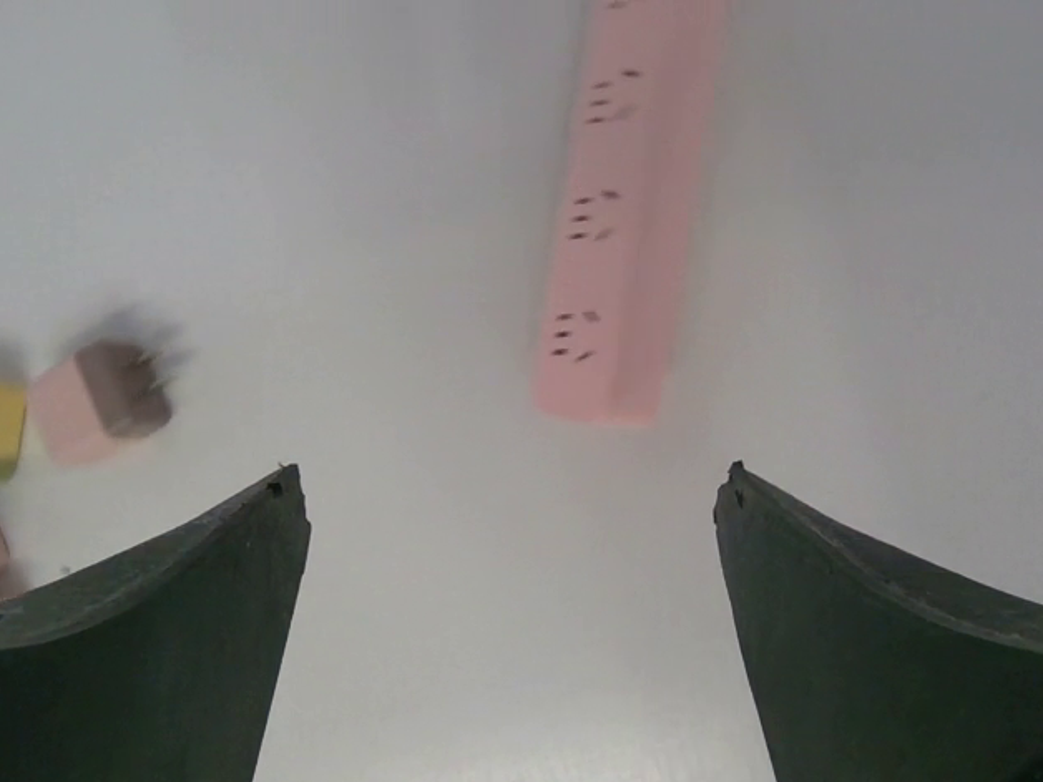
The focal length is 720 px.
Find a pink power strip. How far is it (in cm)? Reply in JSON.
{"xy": [625, 216], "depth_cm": 25.5}
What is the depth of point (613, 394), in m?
0.264
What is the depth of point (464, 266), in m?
0.293
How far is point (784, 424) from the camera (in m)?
0.268
